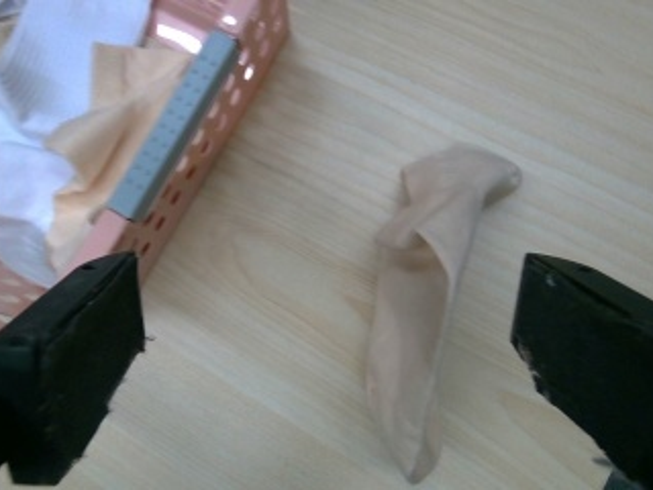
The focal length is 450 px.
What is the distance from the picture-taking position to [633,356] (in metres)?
0.068

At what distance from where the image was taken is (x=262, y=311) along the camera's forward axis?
23.1 cm

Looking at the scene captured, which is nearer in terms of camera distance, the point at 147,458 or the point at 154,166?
the point at 154,166

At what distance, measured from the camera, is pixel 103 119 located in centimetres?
20.7

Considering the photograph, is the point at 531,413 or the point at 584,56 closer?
the point at 531,413

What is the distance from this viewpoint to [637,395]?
6.8 centimetres

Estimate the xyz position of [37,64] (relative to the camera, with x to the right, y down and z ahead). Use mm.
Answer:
(-159, -100, 230)

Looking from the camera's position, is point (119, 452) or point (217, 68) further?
point (119, 452)

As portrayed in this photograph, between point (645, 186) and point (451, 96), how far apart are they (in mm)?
105

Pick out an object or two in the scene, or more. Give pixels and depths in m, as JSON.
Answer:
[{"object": "white sock", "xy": [43, 113], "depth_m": 0.222}, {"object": "basket", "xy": [192, 192], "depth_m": 0.233}]

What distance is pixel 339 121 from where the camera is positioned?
0.244 m

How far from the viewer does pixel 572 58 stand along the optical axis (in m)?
0.244

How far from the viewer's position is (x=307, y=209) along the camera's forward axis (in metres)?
0.237

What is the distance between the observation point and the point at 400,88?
0.245 metres

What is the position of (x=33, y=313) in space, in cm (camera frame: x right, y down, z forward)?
(-4.5, 1.1, 6.5)

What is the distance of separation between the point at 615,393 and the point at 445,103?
0.199 m

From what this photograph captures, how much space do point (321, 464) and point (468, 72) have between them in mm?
218

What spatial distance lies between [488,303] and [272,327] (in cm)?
11.0
